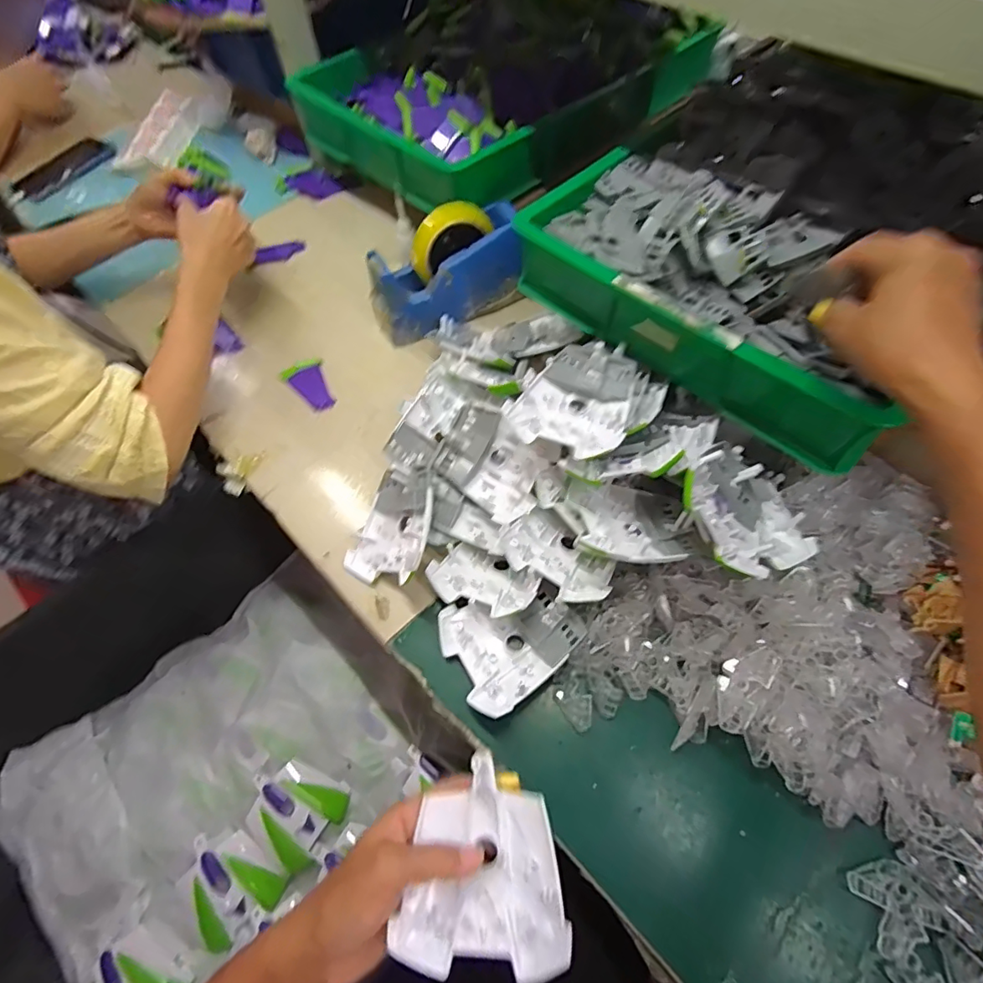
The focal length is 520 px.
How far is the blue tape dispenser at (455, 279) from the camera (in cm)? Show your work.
Opposite edges: (374, 305), (522, 246)
Real size: about 19.0 cm
Apparent size = sqrt((522 - 374)^2 + (305 - 246)^2) = 159 px
Distance = focal length * real size / apparent size = 520 * 19.0 / 159 = 62.1 cm
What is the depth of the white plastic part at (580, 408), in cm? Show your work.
Opposite edges: (508, 408), (634, 407)
Real size: about 11.0 cm
Apparent size = sqrt((634 - 508)^2 + (408 - 407)^2) = 126 px
Distance = focal length * real size / apparent size = 520 * 11.0 / 126 = 45.4 cm
